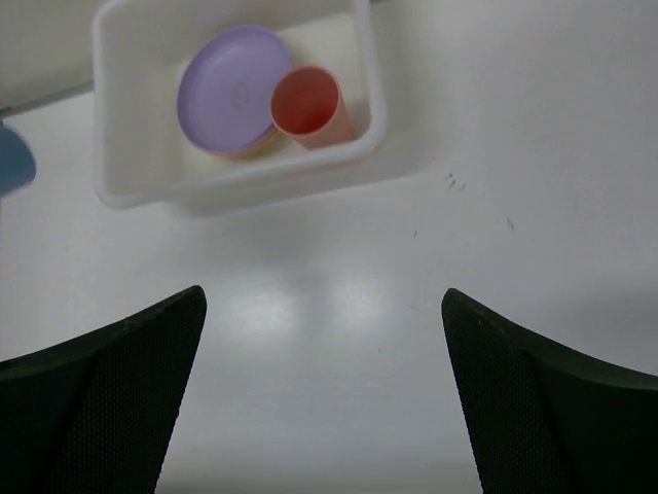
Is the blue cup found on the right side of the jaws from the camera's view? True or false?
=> False.
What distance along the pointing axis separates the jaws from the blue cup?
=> Around 20.1 cm.
